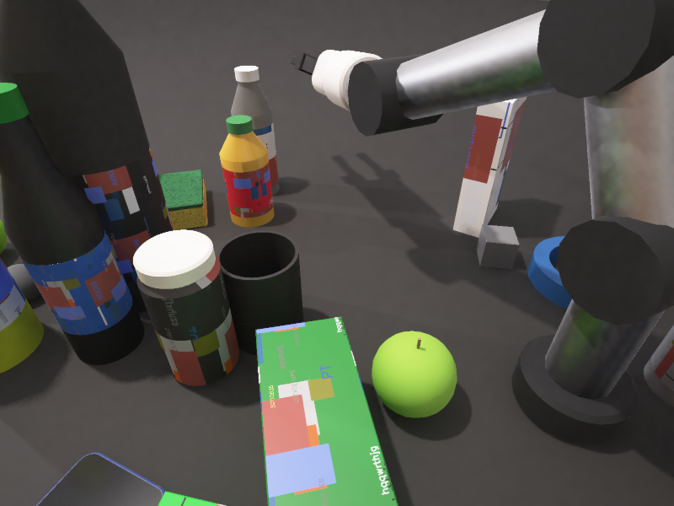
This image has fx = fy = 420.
So how far is the block located at column 497, row 246 from the jar located at column 188, row 305?
A. 224 mm
B. 100 mm
C. 149 mm
D. 334 mm
D

I'm checking: the spot at column 534, row 352 further than 680 mm from the camera?
A. Yes
B. No
B

Which one is more in the foreground, the block located at column 497, row 246 or the sponge located at column 185, row 198?
A. the block
B. the sponge
A

At what distance from the camera does the jar located at column 188, row 305 appear?
A. 512 mm
B. 1525 mm
C. 883 mm
D. 296 mm
D

